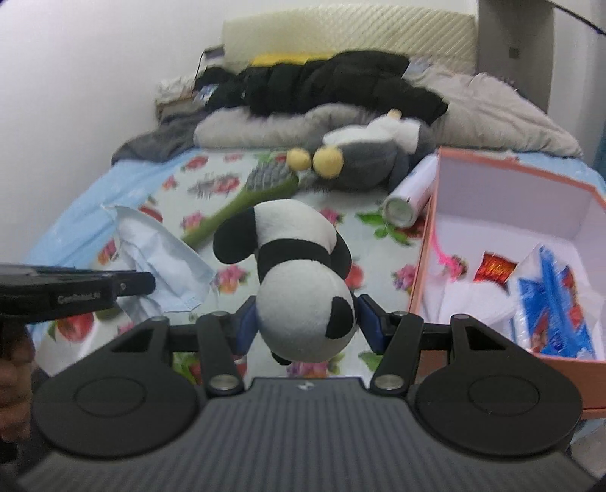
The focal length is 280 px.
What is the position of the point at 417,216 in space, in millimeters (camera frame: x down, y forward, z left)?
(-27, 414, -170)

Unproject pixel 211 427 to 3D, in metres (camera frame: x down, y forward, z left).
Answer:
(0.036, 0.041, 0.018)

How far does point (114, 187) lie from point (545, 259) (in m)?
0.962

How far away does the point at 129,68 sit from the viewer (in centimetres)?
128.2

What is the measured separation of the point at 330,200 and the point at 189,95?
5.411 ft

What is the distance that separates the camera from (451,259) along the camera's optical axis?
1.032 feet

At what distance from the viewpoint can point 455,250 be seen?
0.379 m

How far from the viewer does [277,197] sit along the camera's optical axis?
1.693 feet

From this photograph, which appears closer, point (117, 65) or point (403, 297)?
point (403, 297)

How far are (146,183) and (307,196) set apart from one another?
1.518 ft

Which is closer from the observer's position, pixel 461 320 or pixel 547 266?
pixel 461 320

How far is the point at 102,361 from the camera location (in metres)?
0.053

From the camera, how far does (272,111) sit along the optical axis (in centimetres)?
78.5

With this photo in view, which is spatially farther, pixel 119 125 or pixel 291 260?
pixel 119 125

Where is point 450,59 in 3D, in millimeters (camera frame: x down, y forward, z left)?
(-1208, 1492, -989)

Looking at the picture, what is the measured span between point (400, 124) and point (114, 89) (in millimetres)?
1666

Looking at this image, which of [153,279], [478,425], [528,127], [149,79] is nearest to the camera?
[478,425]

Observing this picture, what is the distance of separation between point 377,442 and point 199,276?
7.75 inches

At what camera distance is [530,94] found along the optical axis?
4.422 feet

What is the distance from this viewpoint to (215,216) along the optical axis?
469 mm

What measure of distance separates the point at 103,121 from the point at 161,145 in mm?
905

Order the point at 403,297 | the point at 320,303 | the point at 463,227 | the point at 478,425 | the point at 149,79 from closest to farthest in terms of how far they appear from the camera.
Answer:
the point at 478,425
the point at 320,303
the point at 403,297
the point at 463,227
the point at 149,79

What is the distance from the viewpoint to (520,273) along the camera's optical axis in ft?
0.841
